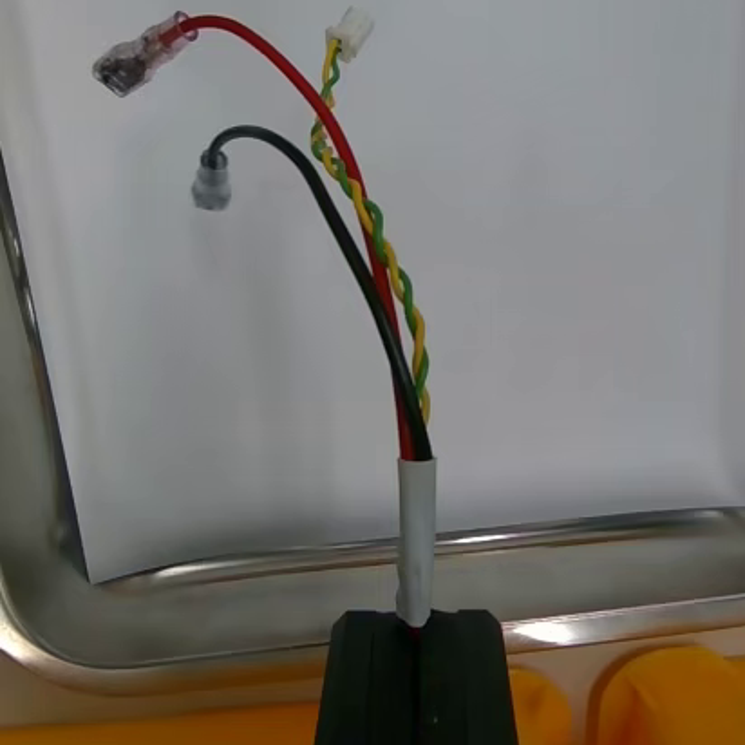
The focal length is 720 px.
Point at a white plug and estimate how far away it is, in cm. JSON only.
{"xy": [353, 29], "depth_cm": 17.3}
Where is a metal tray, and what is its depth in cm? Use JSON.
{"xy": [49, 613], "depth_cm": 19.3}
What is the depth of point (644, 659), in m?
0.244
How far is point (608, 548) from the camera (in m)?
0.216
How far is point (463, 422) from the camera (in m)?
0.209
